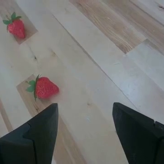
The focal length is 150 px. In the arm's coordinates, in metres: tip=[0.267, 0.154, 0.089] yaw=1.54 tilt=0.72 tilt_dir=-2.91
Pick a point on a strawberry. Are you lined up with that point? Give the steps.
Strawberry: at (44, 87)
Where the gripper would land, going straight down: (96, 120)
Error right in the image ≈ -0.072 m
Error up in the image ≈ 0.047 m
Image right, in the arm's axes = (cos(yaw), sin(yaw)) = (cos(1.54), sin(1.54)) = (0.031, 1.000)
Image up, in the arm's axes = (-sin(yaw), cos(yaw)) = (-1.000, 0.031)
Move = error right × image right + error up × image up = -0.072 × (0.031, 1.000) + 0.047 × (-1.000, 0.031) = (-0.049, -0.071) m
Goal = tip + move = (0.267, 0.154) + (-0.049, -0.071) = (0.218, 0.083) m
Distance to move = √((-0.049)² + (-0.071)²) = 0.086 m
Lined up (within 0.02 m)? 0.086 ≥ 0.02, so no
